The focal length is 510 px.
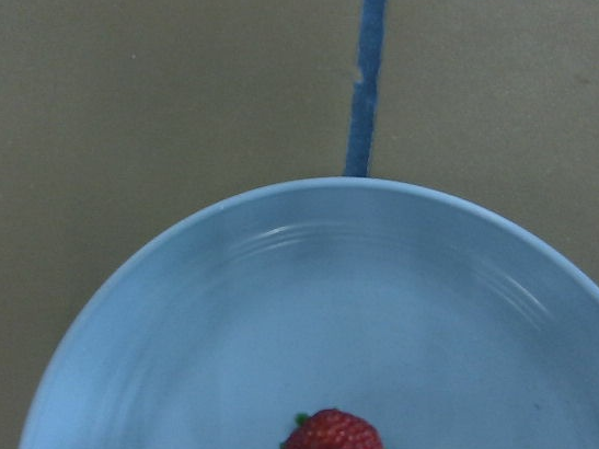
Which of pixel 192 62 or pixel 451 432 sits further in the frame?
pixel 192 62

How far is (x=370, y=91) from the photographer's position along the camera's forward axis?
0.197 m

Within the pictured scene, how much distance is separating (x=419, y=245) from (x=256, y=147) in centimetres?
7.3

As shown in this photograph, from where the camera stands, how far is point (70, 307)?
0.634ft

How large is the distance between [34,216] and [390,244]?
141 millimetres

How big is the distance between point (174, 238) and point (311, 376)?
6.6 centimetres

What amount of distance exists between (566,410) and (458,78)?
12.2 centimetres

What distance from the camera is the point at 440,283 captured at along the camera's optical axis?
0.173 metres

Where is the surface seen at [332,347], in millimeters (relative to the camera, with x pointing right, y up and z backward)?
(11, -43, -175)

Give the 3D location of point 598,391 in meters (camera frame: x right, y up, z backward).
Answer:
(0.091, -0.051, -0.154)

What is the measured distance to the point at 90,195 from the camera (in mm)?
202

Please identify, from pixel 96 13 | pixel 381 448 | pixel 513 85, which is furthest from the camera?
pixel 96 13

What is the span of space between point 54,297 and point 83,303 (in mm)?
13

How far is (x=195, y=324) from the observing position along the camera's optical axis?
0.582ft

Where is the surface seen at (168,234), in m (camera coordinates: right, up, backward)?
(-0.043, -0.003, -0.164)

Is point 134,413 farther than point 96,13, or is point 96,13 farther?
point 96,13

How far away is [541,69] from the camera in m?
0.191

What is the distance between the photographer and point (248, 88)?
20.3cm

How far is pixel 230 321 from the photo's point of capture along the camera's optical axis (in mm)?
179

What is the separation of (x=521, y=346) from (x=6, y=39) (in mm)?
242

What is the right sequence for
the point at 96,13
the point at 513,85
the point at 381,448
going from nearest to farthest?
the point at 381,448
the point at 513,85
the point at 96,13

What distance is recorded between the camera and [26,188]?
8.11 inches

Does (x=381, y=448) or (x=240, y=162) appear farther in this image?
(x=240, y=162)
